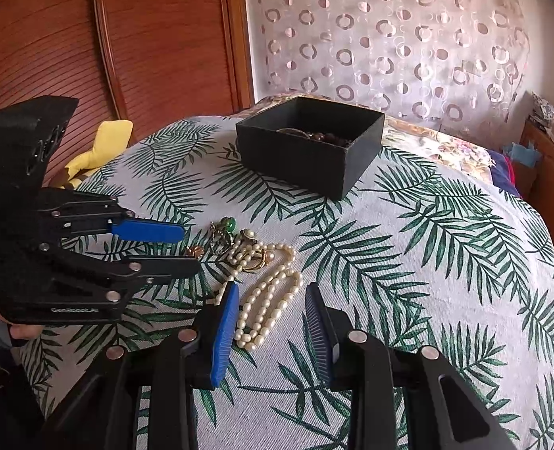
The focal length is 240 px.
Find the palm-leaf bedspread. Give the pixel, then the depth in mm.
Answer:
[413,263], 169 mm

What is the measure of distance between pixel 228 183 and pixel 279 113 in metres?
0.117

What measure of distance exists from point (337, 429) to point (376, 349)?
0.245ft

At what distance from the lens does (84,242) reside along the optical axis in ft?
0.690

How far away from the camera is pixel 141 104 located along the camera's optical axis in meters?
0.791

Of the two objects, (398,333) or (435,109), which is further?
(435,109)

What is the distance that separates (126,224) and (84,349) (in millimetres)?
107

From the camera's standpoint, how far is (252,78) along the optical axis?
2.086 meters

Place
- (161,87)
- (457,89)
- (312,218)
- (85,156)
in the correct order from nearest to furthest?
1. (312,218)
2. (85,156)
3. (161,87)
4. (457,89)

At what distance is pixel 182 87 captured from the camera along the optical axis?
93.8 cm

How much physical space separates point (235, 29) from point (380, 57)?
1.128m

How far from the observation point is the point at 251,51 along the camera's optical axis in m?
1.888

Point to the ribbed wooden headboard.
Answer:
(114, 40)

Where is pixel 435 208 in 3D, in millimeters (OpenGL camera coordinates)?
(161, 17, -211)

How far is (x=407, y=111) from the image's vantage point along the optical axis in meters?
1.623

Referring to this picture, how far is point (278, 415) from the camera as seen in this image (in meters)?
0.103

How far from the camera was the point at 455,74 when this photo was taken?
46.79 inches

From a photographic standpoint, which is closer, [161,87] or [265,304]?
[265,304]

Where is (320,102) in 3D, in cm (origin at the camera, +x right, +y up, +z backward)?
(5.9, 16.4, -29.3)
